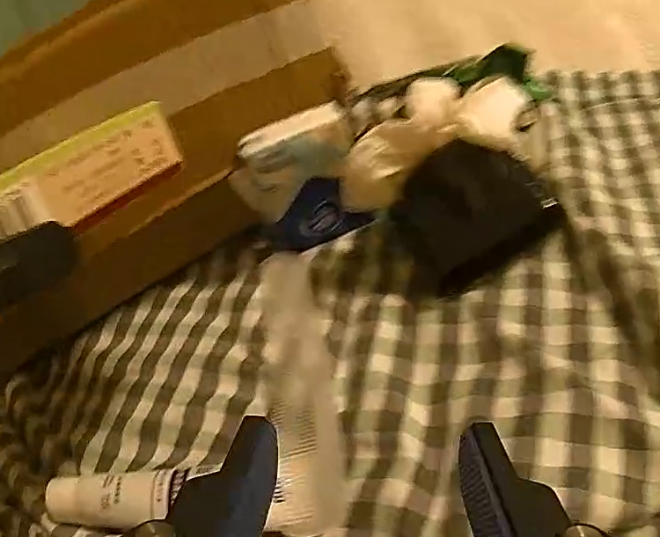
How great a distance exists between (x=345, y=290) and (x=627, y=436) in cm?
14.5

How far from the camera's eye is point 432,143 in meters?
0.22

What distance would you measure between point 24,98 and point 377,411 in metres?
0.20

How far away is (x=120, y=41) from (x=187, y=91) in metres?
0.04

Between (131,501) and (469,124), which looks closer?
(131,501)

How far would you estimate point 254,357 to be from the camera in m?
0.24

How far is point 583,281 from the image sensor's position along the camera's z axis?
20.8 cm

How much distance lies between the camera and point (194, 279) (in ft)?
0.98

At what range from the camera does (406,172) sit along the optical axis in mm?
228

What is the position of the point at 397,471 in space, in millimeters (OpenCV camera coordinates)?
(22, 67, 171)

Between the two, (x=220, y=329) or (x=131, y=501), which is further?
(x=220, y=329)

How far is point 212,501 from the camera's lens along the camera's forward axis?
0.08 metres

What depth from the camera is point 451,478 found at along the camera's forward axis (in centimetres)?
16.1

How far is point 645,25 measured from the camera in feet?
1.18

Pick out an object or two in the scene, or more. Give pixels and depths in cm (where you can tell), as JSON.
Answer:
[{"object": "medicine box", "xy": [59, 194]}, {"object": "tissue pack", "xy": [289, 159], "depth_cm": 25.6}, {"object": "open cardboard carton", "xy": [157, 70], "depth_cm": 23.0}, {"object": "black case", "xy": [474, 221], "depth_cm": 22.4}, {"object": "white cream tube", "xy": [113, 495], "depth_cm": 18.1}]

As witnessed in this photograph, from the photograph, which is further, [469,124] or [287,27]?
[287,27]

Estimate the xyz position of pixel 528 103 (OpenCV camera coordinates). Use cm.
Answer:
(8.9, -7.6, 22.7)
